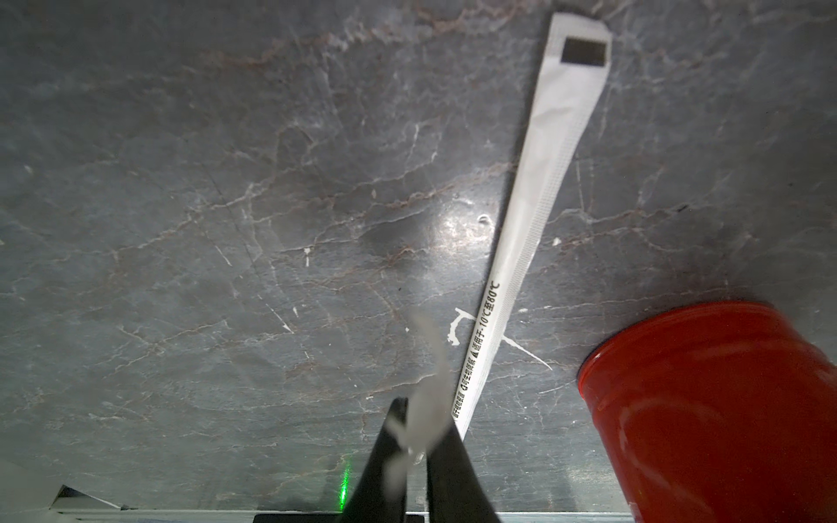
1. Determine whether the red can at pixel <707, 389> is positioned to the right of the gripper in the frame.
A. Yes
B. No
A
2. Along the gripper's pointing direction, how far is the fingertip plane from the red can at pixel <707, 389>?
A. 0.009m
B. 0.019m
A
